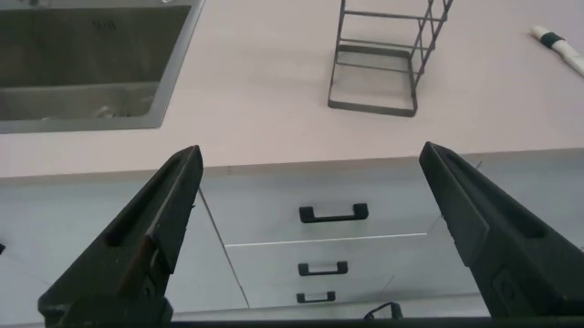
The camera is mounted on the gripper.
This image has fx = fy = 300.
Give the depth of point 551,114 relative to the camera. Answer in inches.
15.0 inches
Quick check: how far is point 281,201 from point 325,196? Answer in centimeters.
5.6 centimeters
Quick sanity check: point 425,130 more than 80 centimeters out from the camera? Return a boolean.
False
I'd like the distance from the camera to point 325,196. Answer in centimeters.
37.8 centimeters
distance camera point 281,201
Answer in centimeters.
38.0 centimeters
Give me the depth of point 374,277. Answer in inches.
26.7 inches
